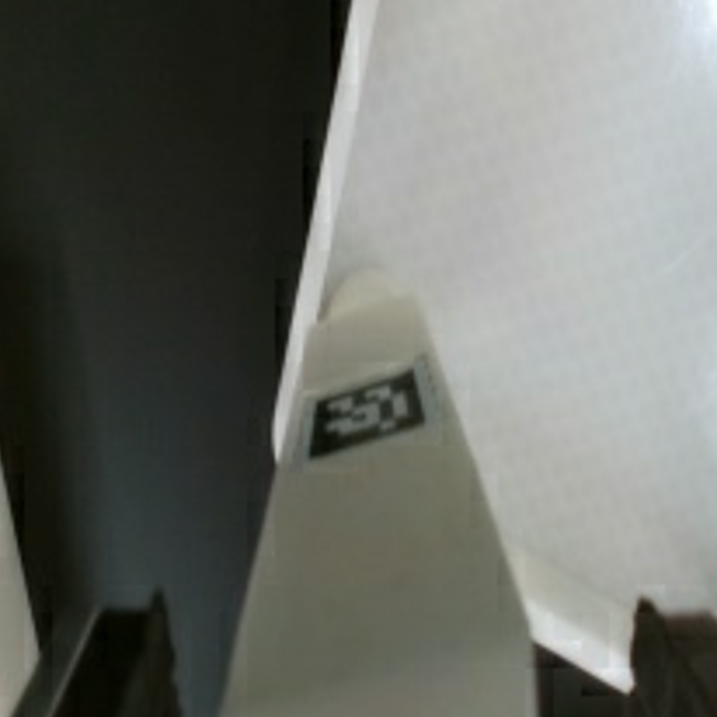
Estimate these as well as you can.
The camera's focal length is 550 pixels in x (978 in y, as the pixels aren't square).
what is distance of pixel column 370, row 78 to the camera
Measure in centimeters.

~17.6 cm

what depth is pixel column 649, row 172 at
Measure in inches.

~7.1 in

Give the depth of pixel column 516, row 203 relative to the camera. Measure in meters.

~0.181 m

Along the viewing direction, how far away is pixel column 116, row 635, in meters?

~0.079 m

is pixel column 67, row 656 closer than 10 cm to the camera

Yes

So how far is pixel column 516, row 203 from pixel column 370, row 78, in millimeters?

~53 mm

